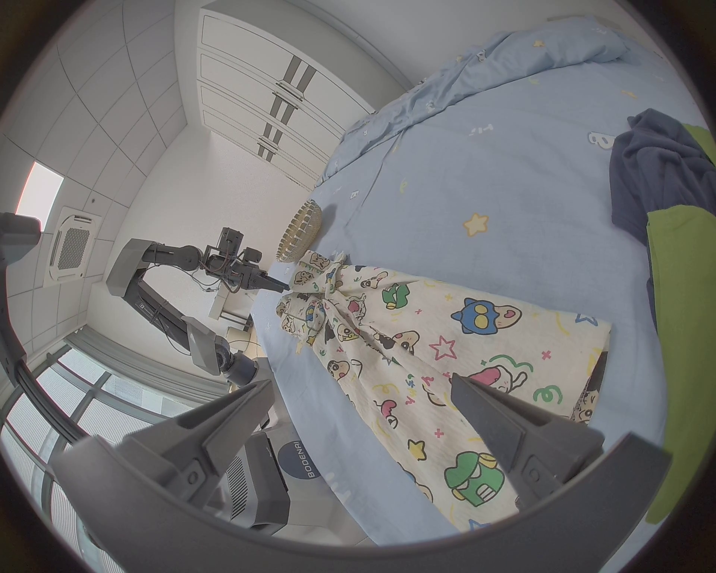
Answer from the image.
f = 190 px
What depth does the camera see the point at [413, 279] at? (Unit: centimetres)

23.5 centimetres

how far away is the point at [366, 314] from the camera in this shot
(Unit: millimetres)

289 millimetres

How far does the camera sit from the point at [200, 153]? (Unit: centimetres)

215.3 centimetres

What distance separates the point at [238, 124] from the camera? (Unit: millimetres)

1411 millimetres

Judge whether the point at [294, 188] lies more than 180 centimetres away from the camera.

yep

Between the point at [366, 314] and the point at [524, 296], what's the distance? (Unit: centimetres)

20.4 centimetres

